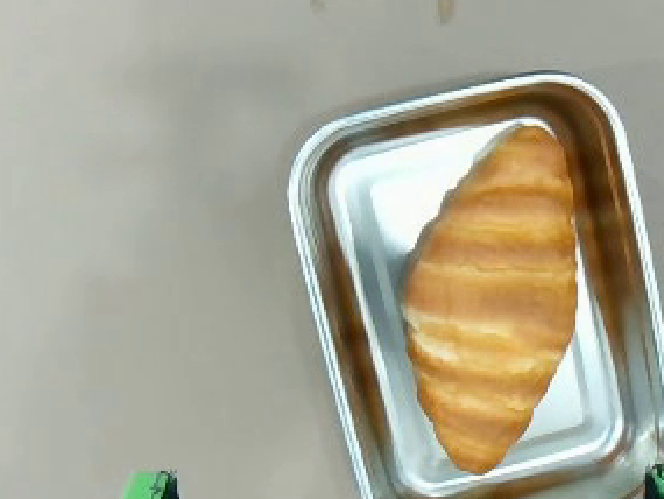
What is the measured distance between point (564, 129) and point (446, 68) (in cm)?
5.6

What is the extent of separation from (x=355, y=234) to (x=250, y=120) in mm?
66

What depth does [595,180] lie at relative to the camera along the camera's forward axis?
1.100 ft

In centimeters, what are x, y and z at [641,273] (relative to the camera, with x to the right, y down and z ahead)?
(12.1, 1.0, 31.5)

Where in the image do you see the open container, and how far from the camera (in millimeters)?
(599, 486), 368 millimeters

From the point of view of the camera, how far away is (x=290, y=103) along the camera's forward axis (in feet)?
1.162

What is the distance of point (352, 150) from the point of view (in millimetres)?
355

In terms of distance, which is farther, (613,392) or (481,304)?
(613,392)

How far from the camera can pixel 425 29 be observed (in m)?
0.346

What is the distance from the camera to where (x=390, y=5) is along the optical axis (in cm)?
34.6

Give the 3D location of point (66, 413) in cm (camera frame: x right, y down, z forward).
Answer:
(-12.5, 7.6, 37.9)

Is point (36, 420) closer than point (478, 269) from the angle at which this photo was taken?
No

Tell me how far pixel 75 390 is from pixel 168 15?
0.174 metres

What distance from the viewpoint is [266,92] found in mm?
354

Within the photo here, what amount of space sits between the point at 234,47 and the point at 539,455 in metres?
0.225

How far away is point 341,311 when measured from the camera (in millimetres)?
363

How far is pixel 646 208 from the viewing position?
351mm
